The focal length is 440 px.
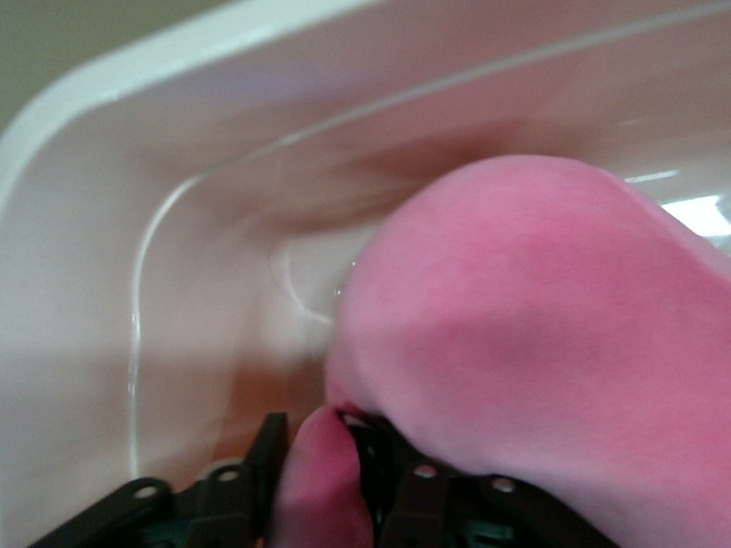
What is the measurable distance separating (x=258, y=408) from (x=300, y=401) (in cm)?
2.1

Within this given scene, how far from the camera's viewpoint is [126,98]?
4.05 inches

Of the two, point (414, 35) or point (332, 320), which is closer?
point (414, 35)

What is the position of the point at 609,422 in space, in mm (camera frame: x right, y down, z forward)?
(63, 39, 115)

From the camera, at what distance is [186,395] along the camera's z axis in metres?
0.179

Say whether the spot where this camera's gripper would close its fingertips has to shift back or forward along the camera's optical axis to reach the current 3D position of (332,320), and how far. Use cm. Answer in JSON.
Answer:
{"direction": "forward", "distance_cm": 5.9}

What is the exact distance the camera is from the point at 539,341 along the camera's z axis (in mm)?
127

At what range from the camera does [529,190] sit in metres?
0.135

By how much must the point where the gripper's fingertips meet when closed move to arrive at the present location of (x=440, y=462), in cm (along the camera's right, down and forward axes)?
(3.2, -0.6, -3.7)

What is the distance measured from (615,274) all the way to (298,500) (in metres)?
0.105

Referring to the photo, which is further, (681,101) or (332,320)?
(332,320)

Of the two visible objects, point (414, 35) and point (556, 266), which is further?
point (556, 266)

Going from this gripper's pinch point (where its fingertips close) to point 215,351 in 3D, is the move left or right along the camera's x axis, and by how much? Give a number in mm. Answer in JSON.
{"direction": "left", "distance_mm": 57}

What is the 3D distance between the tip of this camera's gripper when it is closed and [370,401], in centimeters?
3.8

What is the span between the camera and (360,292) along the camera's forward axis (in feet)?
0.478

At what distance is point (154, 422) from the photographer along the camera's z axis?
16.4 cm

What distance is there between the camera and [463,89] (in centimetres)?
11.7

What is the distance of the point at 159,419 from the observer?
16.6 cm

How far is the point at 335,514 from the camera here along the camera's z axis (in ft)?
0.340

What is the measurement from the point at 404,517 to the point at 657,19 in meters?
0.125

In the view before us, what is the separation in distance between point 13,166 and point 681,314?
7.06 inches

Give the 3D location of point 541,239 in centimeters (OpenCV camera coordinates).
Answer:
(5.2, -1.1, 13.1)

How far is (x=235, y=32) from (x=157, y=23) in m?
0.240

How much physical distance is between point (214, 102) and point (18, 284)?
0.073 meters

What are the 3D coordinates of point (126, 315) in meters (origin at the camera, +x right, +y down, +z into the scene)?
(-0.084, 0.014, 0.153)

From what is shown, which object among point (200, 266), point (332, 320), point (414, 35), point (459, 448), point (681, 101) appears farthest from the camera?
point (332, 320)

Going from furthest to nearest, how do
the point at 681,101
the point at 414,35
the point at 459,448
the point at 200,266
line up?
the point at 200,266, the point at 681,101, the point at 459,448, the point at 414,35
